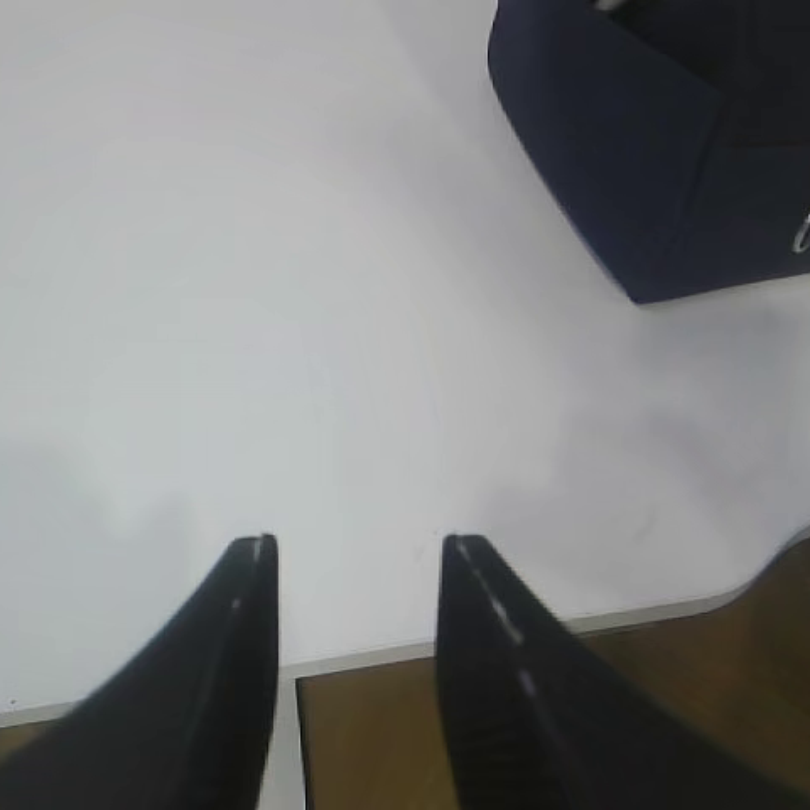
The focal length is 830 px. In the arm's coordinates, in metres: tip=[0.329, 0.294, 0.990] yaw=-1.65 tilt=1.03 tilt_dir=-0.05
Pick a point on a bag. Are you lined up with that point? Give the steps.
Bag: at (697, 135)
Spot straight below the gripper: below the image
Offset right in the image ≈ 0.136 m
Offset up in the image ≈ 0.242 m
Image right, in the arm's axes = (cos(yaw), sin(yaw)) = (cos(-1.65), sin(-1.65)) = (-0.079, -0.997)
Image up, in the arm's axes = (-sin(yaw), cos(yaw)) = (0.997, -0.079)
Move = offset right × image right + offset up × image up = 0.136 × (-0.079, -0.997) + 0.242 × (0.997, -0.079) = (0.231, -0.155) m
Goal = tip + move = (0.329, 0.294) + (0.231, -0.155) = (0.560, 0.139) m
Distance to move = √(0.231² + (-0.155)²) = 0.278 m
Lined up (within 0.02 m)? 0.278 ≥ 0.02, so no
